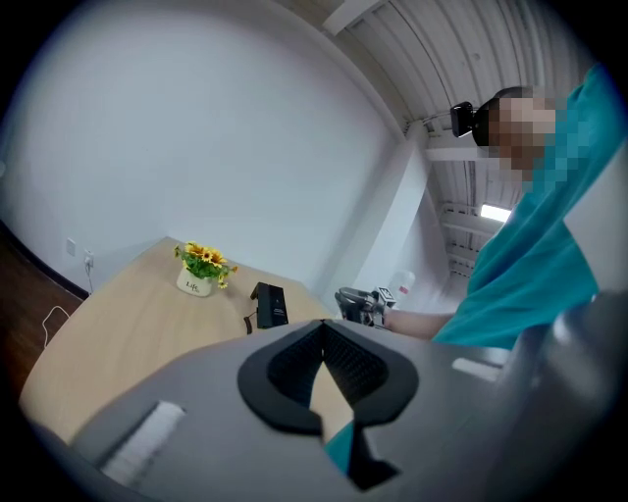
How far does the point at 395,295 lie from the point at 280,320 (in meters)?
1.50

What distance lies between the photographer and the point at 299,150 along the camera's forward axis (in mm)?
874

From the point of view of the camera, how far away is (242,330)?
385 millimetres

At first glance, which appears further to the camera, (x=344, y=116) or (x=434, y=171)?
(x=434, y=171)

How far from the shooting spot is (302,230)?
3.508 ft

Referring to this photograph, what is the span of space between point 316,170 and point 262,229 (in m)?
0.56

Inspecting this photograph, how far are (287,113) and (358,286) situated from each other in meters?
1.39

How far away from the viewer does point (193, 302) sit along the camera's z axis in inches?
14.08

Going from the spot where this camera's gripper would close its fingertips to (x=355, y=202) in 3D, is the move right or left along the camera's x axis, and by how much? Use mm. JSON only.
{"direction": "right", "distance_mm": 337}

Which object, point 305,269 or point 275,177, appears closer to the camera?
point 275,177

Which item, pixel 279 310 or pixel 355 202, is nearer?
pixel 279 310

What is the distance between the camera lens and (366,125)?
106.5 centimetres

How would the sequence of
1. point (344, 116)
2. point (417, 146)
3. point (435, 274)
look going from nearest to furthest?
point (344, 116)
point (417, 146)
point (435, 274)

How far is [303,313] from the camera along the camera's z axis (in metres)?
0.72

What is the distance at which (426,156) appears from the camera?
1315mm

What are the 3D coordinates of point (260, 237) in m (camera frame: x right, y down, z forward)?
(-0.364, -0.077, 0.925)

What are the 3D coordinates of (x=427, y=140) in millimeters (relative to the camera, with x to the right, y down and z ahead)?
(1303, -1288, 1267)

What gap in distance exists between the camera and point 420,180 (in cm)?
134.5

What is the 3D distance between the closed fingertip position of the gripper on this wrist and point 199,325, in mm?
394

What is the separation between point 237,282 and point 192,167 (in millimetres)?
668

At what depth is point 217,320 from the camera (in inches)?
14.10

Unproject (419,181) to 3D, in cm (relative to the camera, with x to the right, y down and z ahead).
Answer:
(111.1, -73.5, 133.6)

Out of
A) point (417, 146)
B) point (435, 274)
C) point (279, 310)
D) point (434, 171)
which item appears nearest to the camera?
point (279, 310)

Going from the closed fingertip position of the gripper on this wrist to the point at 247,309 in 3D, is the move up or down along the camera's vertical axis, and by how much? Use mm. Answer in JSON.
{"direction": "down", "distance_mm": 169}

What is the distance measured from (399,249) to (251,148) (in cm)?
152.9

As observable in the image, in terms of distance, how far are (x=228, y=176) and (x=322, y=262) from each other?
3.021 ft

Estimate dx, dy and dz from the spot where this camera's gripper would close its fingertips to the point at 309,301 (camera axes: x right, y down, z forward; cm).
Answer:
(-5.4, 28.1, 81.2)
